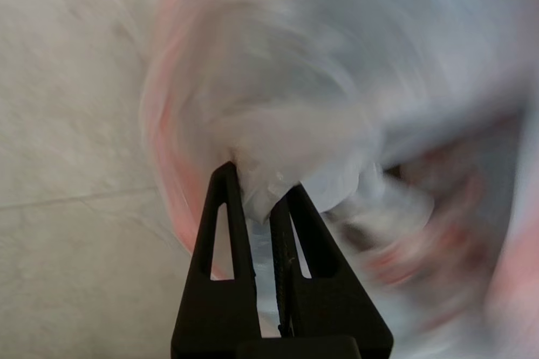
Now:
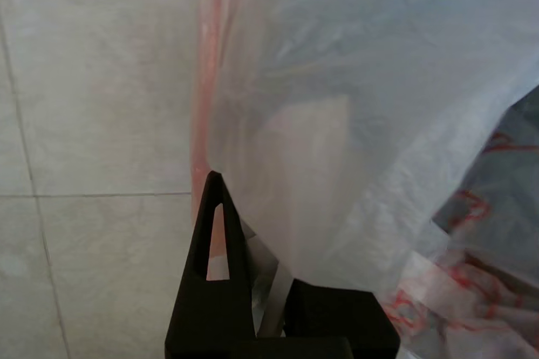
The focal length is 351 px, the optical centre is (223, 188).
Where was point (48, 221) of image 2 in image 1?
out of view
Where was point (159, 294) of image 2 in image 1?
[63, 306]
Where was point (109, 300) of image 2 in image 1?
[8, 320]
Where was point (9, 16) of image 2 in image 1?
out of view
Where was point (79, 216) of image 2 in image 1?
out of view
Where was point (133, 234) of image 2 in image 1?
[20, 248]
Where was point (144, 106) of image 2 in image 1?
[3, 114]
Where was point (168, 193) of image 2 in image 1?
[50, 202]
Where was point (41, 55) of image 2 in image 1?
out of view
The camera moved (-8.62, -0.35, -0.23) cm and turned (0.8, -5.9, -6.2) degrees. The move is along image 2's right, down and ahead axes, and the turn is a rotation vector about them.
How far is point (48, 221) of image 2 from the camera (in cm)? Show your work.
Same point in image 1: out of view, so can't triangulate
Depth by eye ~ 39.8 cm
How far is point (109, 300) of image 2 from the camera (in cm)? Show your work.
Same point in image 1: (8, 320)
Lens distortion: small
Without the rotation = (8, 320) rotated by (-0.8, 5.9, 6.2) degrees = (42, 297)
Disparity in x = 42 - 109 = -67 px
Pixels from centre = 42 - 223 = -181 px
Depth = (focal length * move right - pixels from centre * move ahead) / disparity = (351 * (-8.62) - (-181) * (-0.23)) / (-67) = (-3025.62 - 41.63) / (-67) = -3067.25 / (-67) = 45.8 cm
